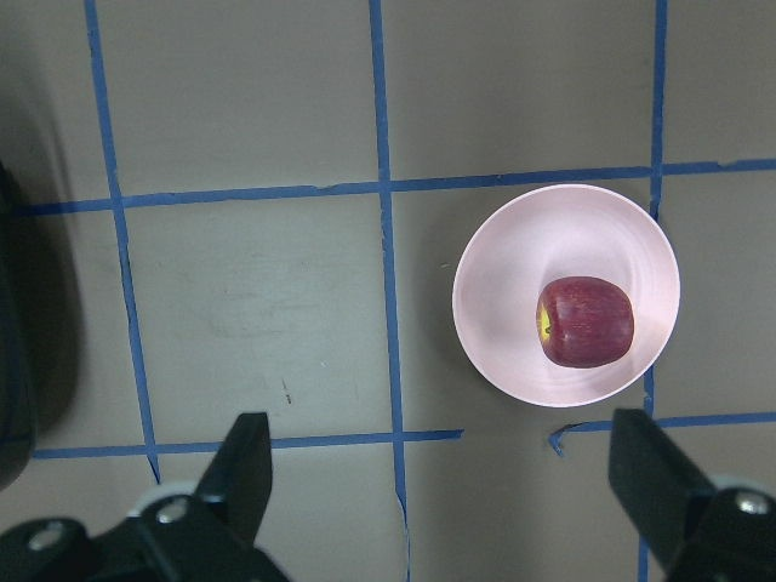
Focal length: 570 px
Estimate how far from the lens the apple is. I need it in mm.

442

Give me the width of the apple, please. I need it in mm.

74

